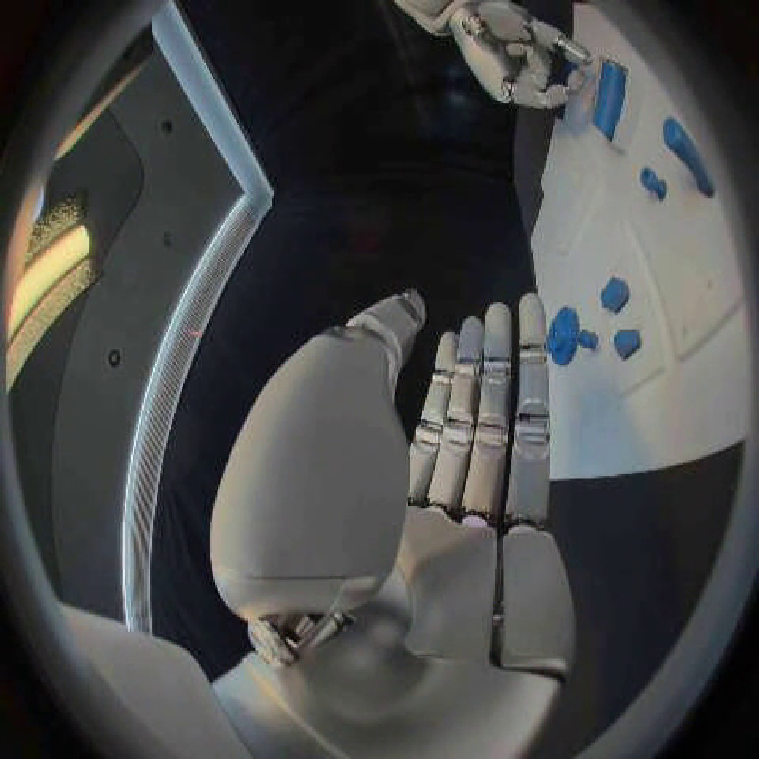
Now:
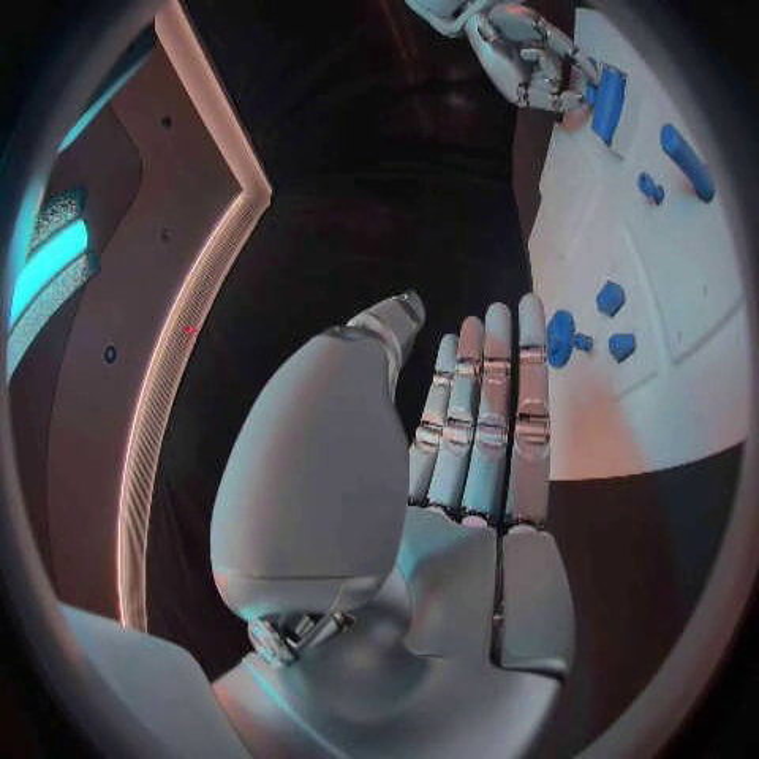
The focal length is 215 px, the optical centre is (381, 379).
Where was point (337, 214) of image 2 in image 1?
[338, 215]
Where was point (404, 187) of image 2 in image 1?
[404, 187]
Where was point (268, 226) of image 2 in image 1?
[269, 229]
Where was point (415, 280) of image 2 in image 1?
[416, 280]
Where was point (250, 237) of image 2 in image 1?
[252, 240]
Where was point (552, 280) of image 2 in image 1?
[555, 277]
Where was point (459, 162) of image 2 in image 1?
[459, 161]
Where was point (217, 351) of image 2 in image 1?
[219, 354]
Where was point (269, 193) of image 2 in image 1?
[270, 196]
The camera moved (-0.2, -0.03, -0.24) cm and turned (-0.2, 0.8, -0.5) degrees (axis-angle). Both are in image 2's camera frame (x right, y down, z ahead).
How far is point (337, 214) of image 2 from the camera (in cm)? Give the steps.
In image 1: (338, 215)
Lens distortion: too large to triangulate
Depth by eye ~ 106.5 cm
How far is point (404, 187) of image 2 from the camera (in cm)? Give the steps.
In image 1: (404, 187)
Lens distortion: too large to triangulate
Depth by eye ~ 98.2 cm
